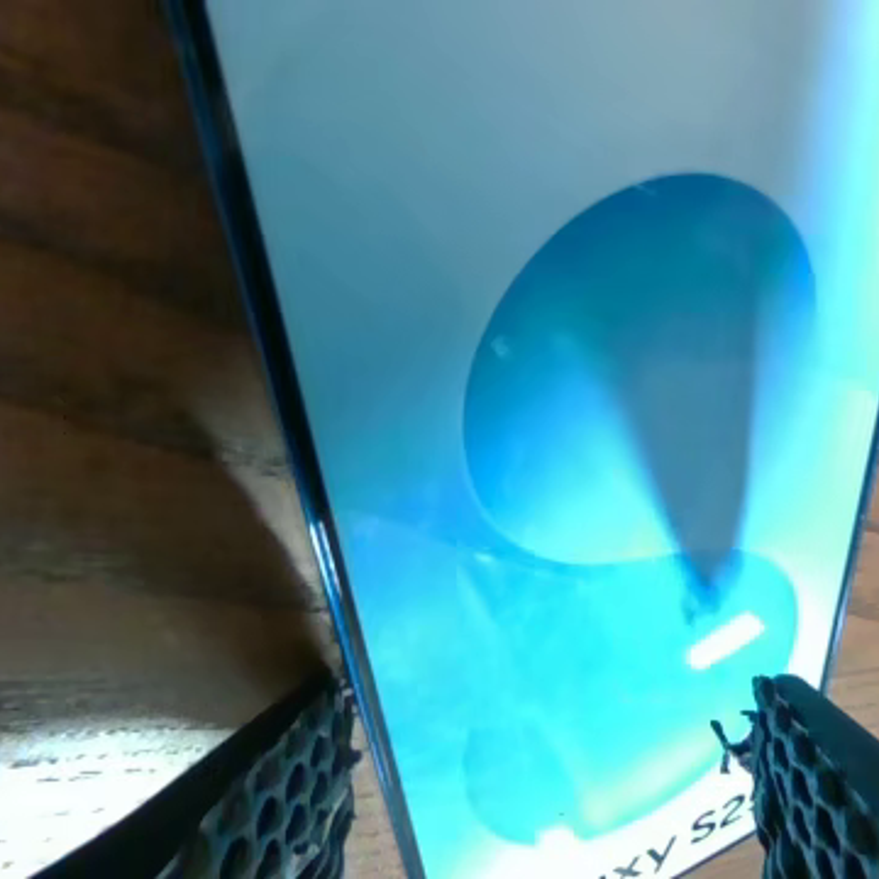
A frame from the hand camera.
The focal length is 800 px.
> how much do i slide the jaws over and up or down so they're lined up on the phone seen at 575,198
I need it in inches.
0.2 inches right, 2.4 inches up.
